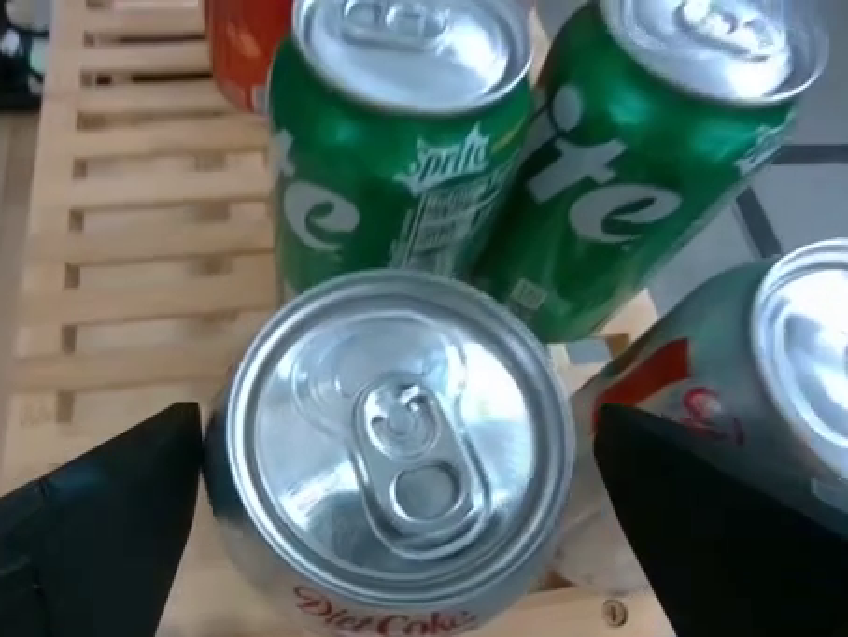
Which way would a fan aimed from the silver canned beverage @ [800, 361] at the red can @ [236, 47] push the air, right or left as seen by the camera?
=> Left.
Poking the red can @ [236, 47] so it moves toward the image's vertical centre line: left or right side?
=> Left.
Suppose a half-photo thumbnail must include the silver canned beverage @ [800, 361]. Which half, left or right, should it show?
=> Right.
